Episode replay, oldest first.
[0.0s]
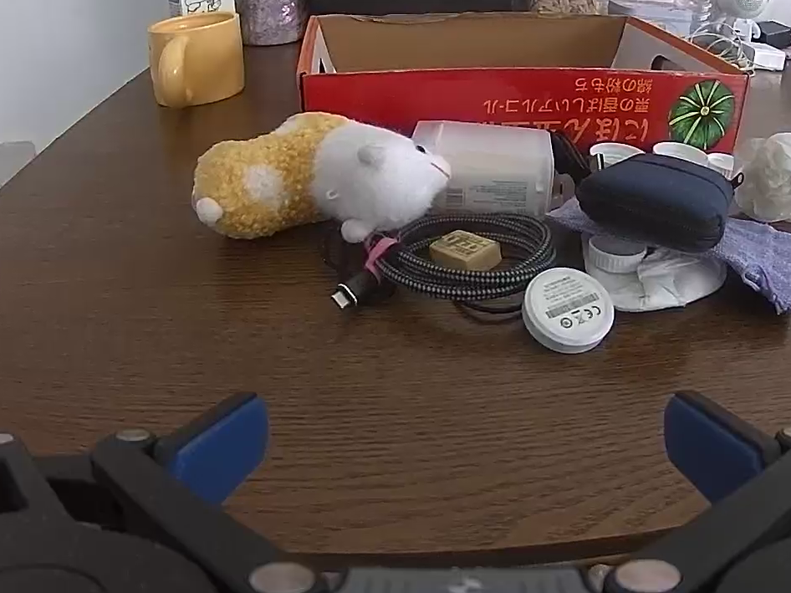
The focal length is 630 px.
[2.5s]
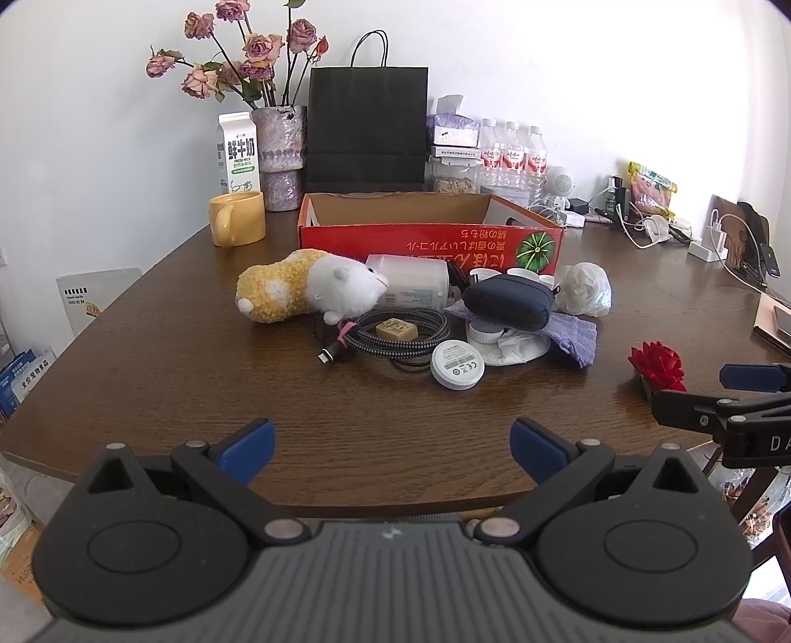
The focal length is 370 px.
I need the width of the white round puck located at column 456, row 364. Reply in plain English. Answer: The width of the white round puck located at column 456, row 364 is 4.1 centimeters.
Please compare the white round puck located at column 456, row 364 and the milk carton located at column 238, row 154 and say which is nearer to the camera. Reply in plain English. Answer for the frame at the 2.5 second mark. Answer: Between the white round puck located at column 456, row 364 and the milk carton located at column 238, row 154, the one closer to the camera is the white round puck.
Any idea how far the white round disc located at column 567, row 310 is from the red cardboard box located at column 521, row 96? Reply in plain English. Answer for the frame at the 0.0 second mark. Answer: The distance from the white round disc located at column 567, row 310 to the red cardboard box located at column 521, row 96 is 18.5 centimeters.
